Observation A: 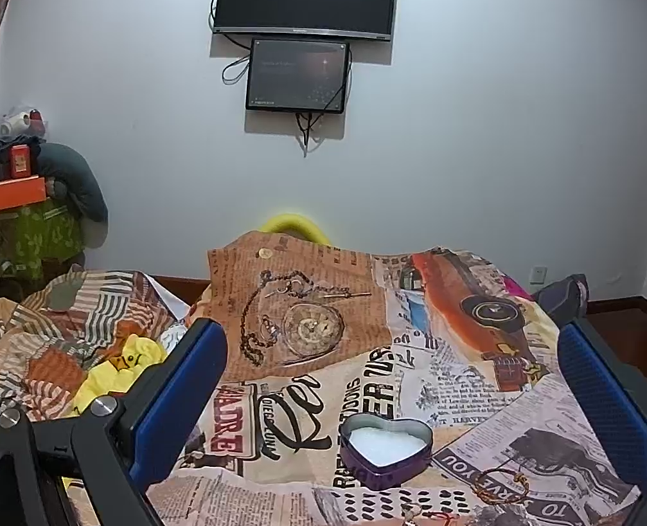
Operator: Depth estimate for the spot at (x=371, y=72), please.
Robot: 1.46 meters
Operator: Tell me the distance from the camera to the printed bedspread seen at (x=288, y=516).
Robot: 0.32 meters
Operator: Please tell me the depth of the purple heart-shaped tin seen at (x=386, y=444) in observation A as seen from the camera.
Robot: 0.40 meters
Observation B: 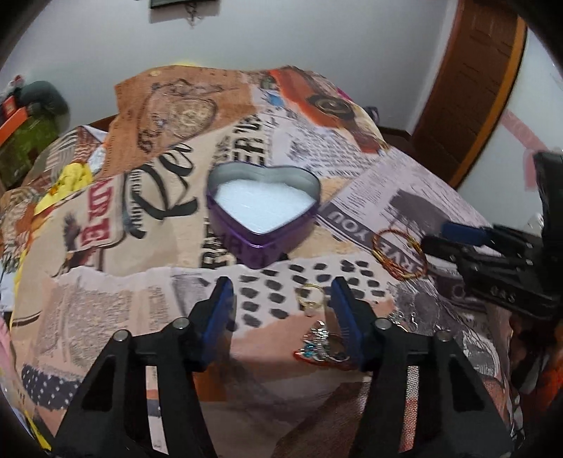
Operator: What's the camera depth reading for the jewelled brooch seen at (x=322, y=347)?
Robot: 0.11 meters
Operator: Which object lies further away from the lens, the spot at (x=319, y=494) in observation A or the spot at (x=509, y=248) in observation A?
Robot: the spot at (x=509, y=248) in observation A
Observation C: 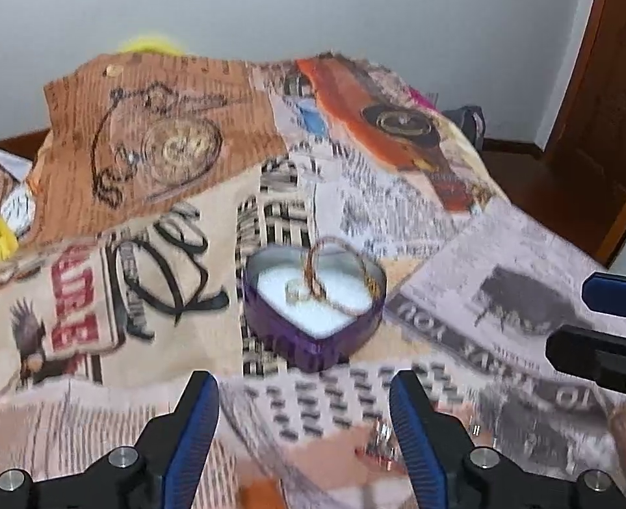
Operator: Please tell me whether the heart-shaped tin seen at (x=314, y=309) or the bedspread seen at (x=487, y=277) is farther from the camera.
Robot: the bedspread
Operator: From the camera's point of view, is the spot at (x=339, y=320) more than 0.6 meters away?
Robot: no
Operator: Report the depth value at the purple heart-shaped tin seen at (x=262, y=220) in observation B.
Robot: 0.16 meters
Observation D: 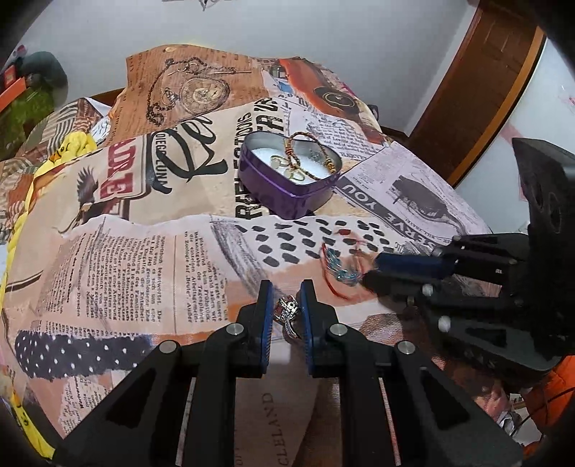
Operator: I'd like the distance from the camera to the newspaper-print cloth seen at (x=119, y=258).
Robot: 0.12 meters
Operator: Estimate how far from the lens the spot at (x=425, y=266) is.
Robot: 0.13 meters
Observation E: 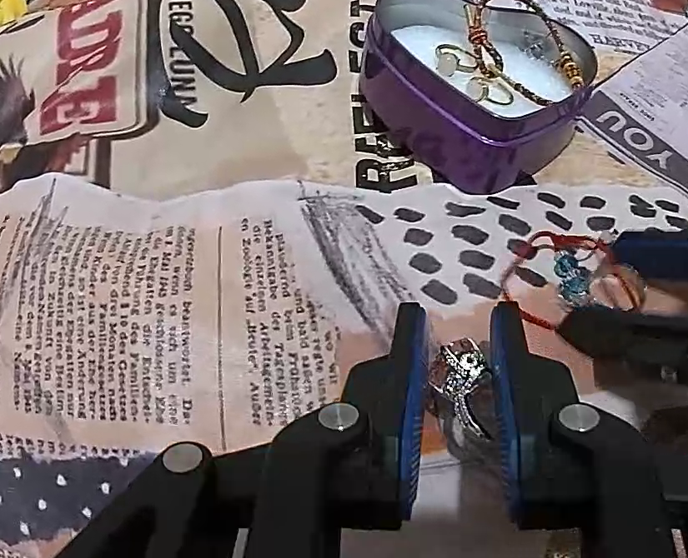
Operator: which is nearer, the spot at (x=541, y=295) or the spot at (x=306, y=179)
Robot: the spot at (x=541, y=295)
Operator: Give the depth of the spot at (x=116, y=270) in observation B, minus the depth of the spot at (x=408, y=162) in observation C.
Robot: -0.53 meters
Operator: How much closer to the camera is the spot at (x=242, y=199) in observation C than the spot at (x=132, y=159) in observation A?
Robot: 1.17 meters
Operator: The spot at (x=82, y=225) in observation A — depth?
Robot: 1.67 meters
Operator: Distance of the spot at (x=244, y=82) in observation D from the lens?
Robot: 0.45 meters
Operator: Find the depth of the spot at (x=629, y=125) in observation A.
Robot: 1.51 meters
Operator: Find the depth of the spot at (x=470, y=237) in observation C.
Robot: 0.39 meters
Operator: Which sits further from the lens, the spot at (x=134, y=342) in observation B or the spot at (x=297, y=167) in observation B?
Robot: the spot at (x=297, y=167) in observation B
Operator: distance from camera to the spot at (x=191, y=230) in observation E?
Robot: 0.17 meters
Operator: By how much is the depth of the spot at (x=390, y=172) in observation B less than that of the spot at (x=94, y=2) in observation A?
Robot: 1.04 meters
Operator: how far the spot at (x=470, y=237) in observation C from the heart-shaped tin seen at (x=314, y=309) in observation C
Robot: 0.21 meters
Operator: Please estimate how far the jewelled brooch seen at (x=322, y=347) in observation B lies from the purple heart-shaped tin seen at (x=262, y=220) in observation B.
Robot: 0.10 meters
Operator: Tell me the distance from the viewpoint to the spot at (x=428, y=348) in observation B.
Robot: 0.06 meters
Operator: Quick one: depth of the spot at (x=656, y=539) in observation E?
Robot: 0.05 meters
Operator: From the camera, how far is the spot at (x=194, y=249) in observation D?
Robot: 0.15 meters
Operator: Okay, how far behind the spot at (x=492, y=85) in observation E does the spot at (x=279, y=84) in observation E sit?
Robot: 0.03 meters
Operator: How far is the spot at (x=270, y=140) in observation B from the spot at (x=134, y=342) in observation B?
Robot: 0.28 meters
